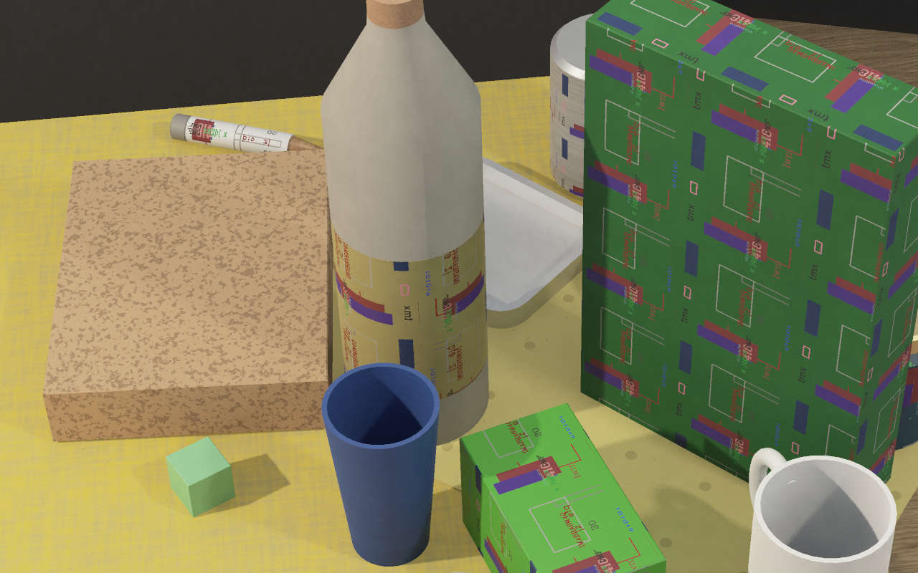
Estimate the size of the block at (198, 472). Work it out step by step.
Physical size ≈ 3.9 cm
Edges: (186, 447), (215, 506)
Size in pixels = √((215 − 186)² + (506 − 447)²) = 66 px
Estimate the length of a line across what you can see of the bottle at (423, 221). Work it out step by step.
Physical size ≈ 8.6 cm
Edges: (331, 225), (484, 220)
Size in pixels = √((484 − 331)² + (225 − 220)²) = 153 px
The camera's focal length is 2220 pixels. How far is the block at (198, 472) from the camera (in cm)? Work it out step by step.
Depth = focal length × physical size / size in pixels = 2220 × 3.9 / 66 = 131.2 cm
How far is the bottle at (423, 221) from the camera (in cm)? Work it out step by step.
Depth = focal length × physical size / size in pixels = 2220 × 8.6 / 153 = 124.8 cm
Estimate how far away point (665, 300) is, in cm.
126.5
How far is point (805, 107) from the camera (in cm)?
111.5
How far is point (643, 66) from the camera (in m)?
1.17
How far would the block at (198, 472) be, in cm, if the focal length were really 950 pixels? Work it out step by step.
Depth = focal length × physical size / size in pixels = 950 × 3.9 / 66 = 56.1 cm
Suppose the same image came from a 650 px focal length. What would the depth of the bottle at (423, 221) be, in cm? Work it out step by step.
Depth = focal length × physical size / size in pixels = 650 × 8.6 / 153 = 36.5 cm
